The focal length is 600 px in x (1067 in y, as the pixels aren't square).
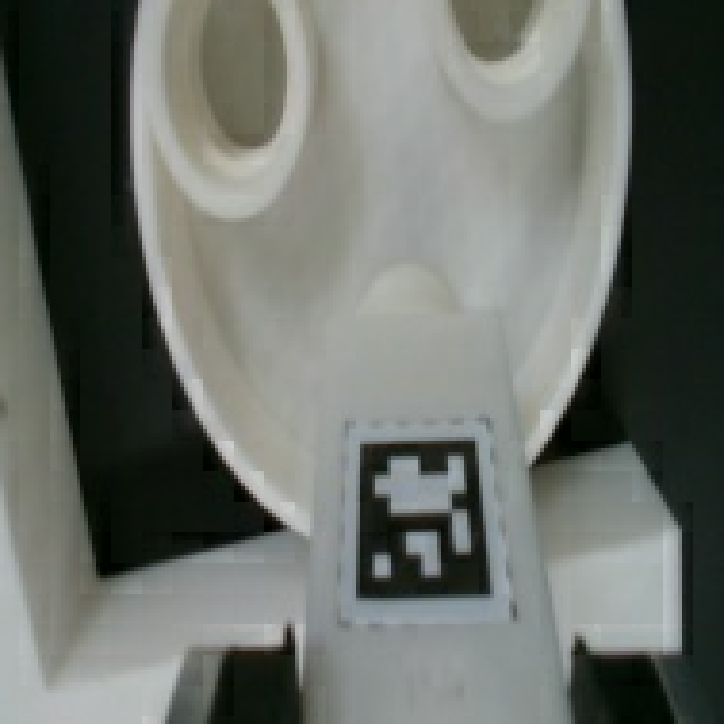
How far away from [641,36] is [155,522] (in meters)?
0.148

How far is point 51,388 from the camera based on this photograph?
0.163 metres

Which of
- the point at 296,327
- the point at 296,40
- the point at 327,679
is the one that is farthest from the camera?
the point at 296,327

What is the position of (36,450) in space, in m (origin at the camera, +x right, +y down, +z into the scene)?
(-0.081, 0.012, 0.155)

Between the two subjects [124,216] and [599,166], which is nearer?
[599,166]

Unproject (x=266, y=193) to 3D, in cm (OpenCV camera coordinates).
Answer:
(-2.1, -2.1, 13.6)

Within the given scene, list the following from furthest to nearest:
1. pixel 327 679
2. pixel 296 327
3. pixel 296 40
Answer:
pixel 296 327 → pixel 296 40 → pixel 327 679

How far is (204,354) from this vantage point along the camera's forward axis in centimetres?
15.1

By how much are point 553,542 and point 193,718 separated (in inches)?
3.76

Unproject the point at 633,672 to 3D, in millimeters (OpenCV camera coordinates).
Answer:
(35, 22, 76)

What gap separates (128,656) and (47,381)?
46 mm

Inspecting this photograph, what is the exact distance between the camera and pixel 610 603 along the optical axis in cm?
14.1

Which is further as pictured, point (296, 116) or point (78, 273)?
point (78, 273)

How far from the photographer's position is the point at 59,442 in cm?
16.5

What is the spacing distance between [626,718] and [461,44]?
9.0 centimetres

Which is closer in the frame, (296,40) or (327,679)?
(327,679)

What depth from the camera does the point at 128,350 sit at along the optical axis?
0.166 meters

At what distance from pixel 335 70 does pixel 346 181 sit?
0.015 meters

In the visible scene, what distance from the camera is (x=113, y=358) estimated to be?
6.53 inches

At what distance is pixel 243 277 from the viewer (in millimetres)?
154

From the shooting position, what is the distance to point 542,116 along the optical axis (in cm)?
14.5

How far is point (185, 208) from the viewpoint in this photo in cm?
14.8

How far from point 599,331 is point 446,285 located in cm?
4.3
